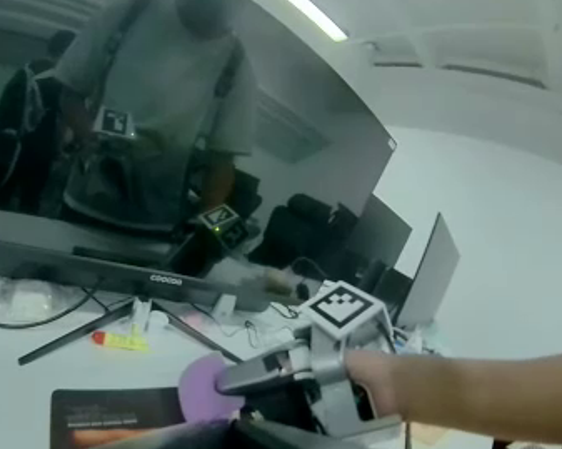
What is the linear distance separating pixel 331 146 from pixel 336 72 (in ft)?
0.349

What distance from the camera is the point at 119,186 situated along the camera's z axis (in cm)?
24.1

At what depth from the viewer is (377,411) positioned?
175 mm

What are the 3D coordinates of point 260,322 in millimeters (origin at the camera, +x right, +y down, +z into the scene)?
(-42, 226, 551)

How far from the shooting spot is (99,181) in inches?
8.90

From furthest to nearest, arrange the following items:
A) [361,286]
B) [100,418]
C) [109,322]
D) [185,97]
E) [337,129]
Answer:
[361,286] > [337,129] > [109,322] > [185,97] > [100,418]

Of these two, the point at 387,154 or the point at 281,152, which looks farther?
the point at 387,154

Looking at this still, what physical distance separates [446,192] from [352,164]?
2526mm

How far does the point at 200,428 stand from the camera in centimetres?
7.3

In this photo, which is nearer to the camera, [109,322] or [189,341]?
[109,322]

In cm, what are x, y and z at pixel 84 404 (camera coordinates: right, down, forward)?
(-19.4, 17.2, 15.8)

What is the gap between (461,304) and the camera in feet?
6.599

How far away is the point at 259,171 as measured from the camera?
0.340 m

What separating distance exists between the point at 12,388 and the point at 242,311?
0.473 metres

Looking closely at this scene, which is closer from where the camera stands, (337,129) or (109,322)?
(109,322)

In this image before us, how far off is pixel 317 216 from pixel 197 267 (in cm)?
21.5

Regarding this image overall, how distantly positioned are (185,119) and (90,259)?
7.54 inches

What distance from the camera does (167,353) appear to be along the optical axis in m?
0.306

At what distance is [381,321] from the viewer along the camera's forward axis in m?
0.254

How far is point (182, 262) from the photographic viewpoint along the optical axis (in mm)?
314

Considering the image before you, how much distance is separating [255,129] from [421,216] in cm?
263.7

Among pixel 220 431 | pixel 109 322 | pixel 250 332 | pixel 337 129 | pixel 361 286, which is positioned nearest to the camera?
pixel 220 431

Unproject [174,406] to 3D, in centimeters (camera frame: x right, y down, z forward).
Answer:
(-11.7, 20.5, 21.8)
